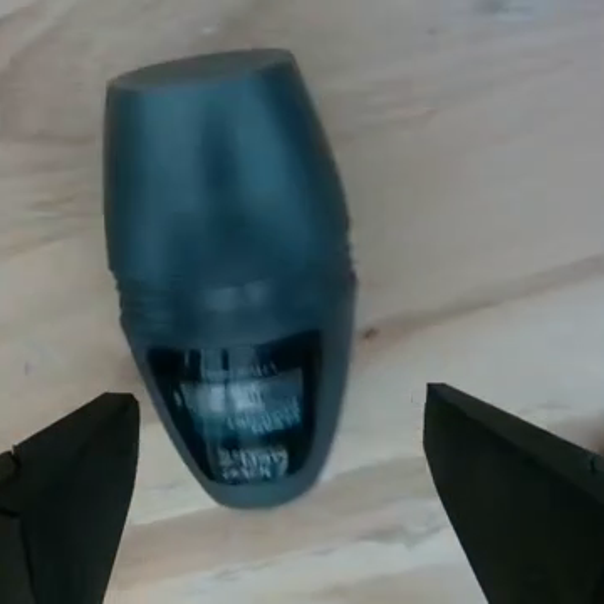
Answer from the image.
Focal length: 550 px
Distance and direction, both horizontal and vertical, from the gripper's aim to the grey-blue oval stick at (234,267) in cm? Reply in plain English. Answer: 0.9 centimetres left and 2.7 centimetres up in the tool frame.
How far away from the viewer does the grey-blue oval stick at (234,267) sit in cm? Reply in plain English. Answer: Maybe 10.3 centimetres.
